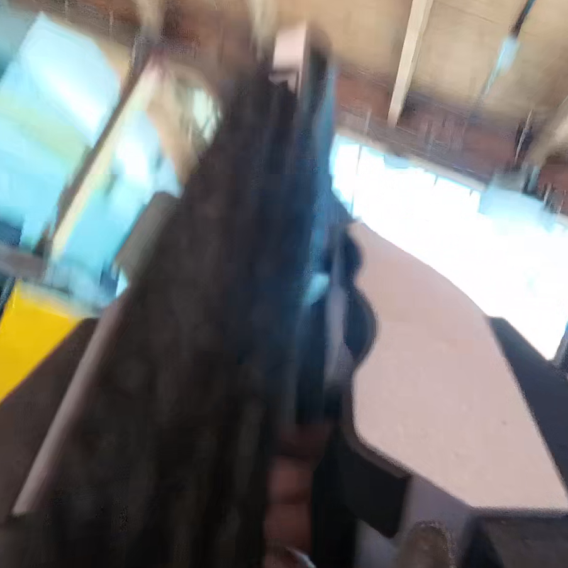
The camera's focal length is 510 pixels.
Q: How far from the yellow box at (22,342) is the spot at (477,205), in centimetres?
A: 462.2
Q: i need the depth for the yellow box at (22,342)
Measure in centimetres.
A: 45.6
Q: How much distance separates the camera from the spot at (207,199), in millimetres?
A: 101
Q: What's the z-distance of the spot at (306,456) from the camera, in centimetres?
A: 24.1
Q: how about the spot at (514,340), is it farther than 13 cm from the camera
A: no
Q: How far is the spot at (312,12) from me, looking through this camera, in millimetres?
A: 3878
